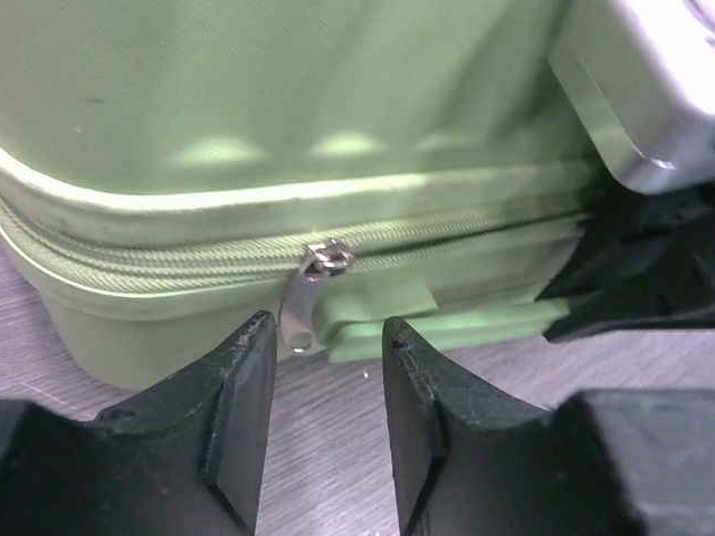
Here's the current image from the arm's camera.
Q1. When you look at this picture and think about how far things are from the camera, which would you say is nearer, the point at 279,230 or the point at 458,355?
A1. Of the point at 279,230 and the point at 458,355, the one in front from the camera's view is the point at 279,230.

Q2. I'm trying to tell which is farther from the camera, the point at 269,513 or the point at 340,102.
A2. Between the point at 269,513 and the point at 340,102, the more distant from the lens is the point at 269,513.

Q3. From where the camera sits, does the point at 94,36 lie nearer than the point at 619,236? Write 1 for yes and 0 for no.
A3. 1

Q4. The point at 74,392 to the point at 340,102, how far in centimeters? No need to be exact.
A4. The real-world distance between the point at 74,392 and the point at 340,102 is approximately 18cm.

Q5. So how far away from us is the point at 74,392 in this picture in centimeters? No need to be exact.
A5. The point at 74,392 lies at roughly 21cm from the camera.

Q6. Roughly how far is the point at 279,230 from the point at 269,513 in the actual scene in centimeters? No need to be exact.
A6. The distance of the point at 279,230 from the point at 269,513 is about 15cm.

